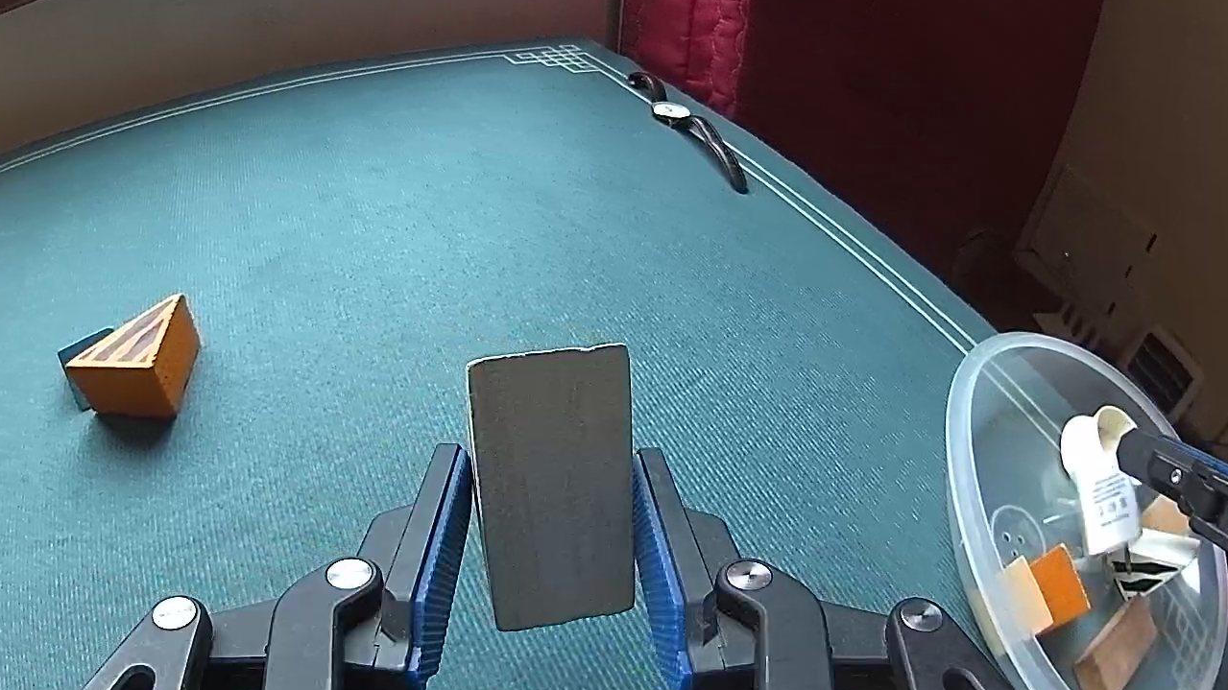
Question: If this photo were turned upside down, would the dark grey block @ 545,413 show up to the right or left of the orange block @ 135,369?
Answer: left

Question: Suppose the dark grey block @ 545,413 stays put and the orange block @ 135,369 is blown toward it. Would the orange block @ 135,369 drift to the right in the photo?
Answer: yes

